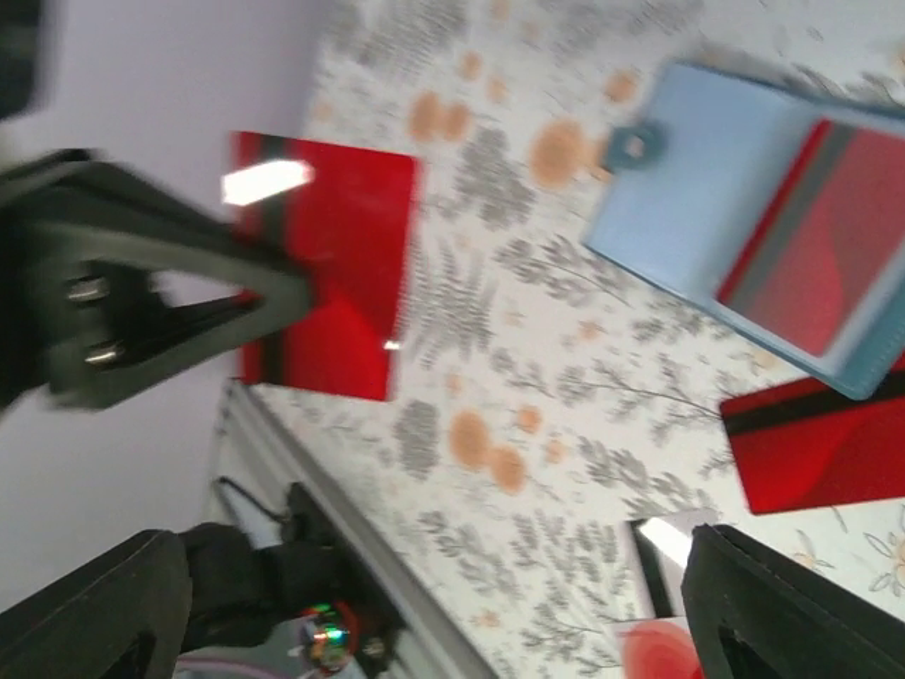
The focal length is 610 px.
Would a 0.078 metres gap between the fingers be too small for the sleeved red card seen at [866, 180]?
nope
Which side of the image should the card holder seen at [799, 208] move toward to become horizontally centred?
left
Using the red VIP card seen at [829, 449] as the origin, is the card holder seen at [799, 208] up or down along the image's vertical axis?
up
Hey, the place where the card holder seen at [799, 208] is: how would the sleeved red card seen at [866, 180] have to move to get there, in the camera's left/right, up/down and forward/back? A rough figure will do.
0.01 metres left, 0.01 metres down and 0.02 metres forward
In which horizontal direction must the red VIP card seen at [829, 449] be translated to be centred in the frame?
left
